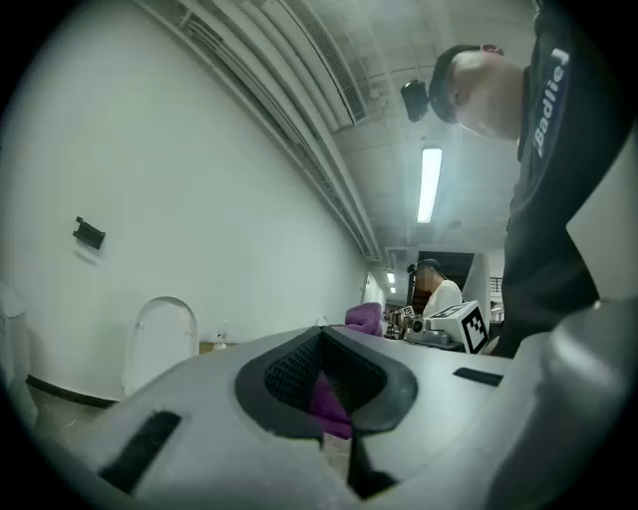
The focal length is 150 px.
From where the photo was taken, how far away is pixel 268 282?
4.327 ft

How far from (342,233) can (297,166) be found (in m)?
1.337

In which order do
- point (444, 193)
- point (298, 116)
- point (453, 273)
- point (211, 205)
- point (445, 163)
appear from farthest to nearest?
point (453, 273)
point (444, 193)
point (445, 163)
point (298, 116)
point (211, 205)

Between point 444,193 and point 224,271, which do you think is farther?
point 444,193

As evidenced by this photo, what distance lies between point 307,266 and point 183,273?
1250 mm

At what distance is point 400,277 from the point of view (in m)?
4.345

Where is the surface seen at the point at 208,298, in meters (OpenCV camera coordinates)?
(-0.754, 0.292, 0.878)

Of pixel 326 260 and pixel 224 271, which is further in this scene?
pixel 326 260

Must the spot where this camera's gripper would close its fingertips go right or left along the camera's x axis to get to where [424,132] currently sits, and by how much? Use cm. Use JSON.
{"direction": "right", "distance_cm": 101.9}

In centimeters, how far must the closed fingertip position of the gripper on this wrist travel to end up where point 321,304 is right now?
207.1

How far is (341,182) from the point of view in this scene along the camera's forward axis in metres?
1.677

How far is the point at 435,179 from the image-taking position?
118.6cm

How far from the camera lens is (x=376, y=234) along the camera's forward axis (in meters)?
2.806

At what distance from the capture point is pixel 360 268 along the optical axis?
3444 mm

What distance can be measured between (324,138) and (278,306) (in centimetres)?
163.7

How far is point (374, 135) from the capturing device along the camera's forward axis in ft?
4.237

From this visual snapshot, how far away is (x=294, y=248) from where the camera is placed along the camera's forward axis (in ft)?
5.207

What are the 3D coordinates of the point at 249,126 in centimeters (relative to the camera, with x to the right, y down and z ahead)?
(-59.7, -112.4, 99.0)

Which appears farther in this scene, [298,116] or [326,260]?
[326,260]

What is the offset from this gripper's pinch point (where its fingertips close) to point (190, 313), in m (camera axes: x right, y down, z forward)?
(-0.668, 0.244, 0.501)

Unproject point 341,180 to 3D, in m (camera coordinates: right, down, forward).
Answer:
(0.264, -0.888, 1.657)

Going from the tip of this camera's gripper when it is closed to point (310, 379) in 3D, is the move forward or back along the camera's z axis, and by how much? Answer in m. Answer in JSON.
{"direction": "back", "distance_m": 0.027}

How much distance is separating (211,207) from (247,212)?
0.286 meters

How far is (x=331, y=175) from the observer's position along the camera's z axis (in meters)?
1.533

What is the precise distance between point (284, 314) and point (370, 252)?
2361 millimetres

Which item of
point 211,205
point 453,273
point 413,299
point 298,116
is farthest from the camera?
point 413,299

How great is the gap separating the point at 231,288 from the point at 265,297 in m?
0.344
